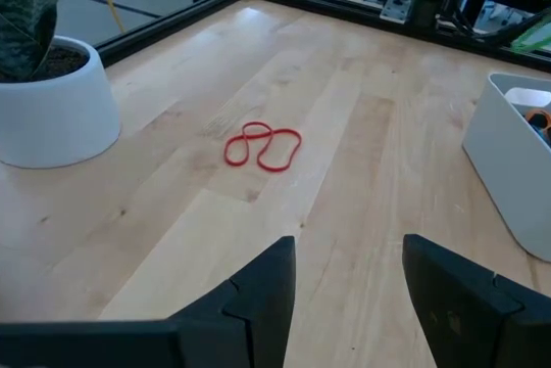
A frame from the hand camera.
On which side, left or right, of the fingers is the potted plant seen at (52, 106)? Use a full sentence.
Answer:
The potted plant seen at (52, 106) is positioned to the gripper's left.
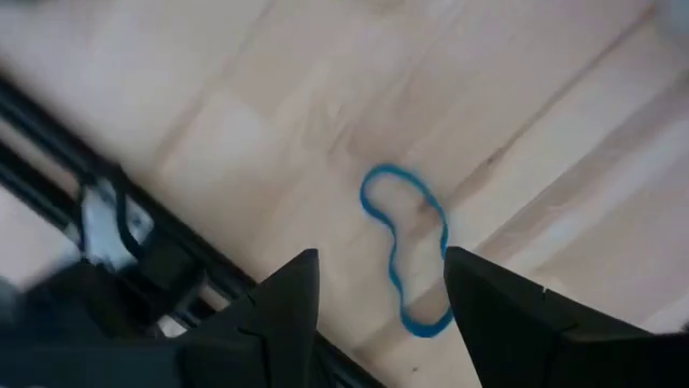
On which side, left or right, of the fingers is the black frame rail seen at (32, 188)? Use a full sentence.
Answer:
The black frame rail seen at (32, 188) is positioned to the gripper's left.
